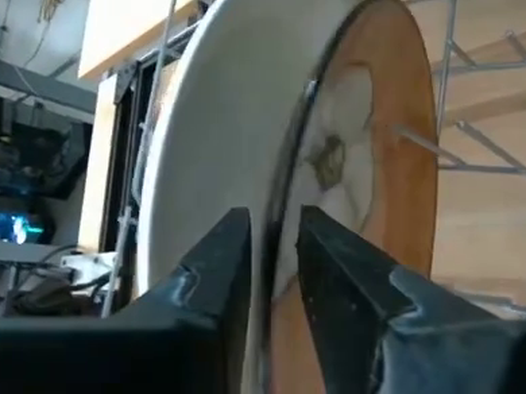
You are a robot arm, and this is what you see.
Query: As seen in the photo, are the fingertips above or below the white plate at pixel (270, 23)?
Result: below
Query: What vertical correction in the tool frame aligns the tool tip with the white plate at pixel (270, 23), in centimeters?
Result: up by 4.0cm
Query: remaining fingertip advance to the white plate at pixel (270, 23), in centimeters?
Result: approx. 9.7cm
